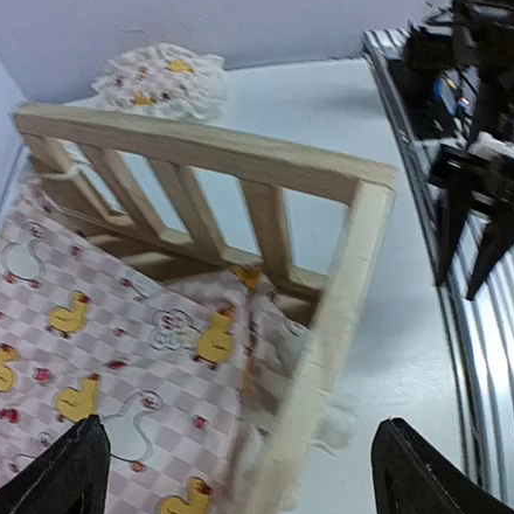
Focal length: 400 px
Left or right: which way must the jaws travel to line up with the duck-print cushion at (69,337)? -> Left.
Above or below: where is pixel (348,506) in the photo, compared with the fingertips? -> Below.
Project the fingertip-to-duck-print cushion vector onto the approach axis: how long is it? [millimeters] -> Approximately 191 mm.
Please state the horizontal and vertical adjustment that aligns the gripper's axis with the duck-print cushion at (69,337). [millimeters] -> Left: 153 mm, down: 127 mm.
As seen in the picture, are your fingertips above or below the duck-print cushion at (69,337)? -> Below.
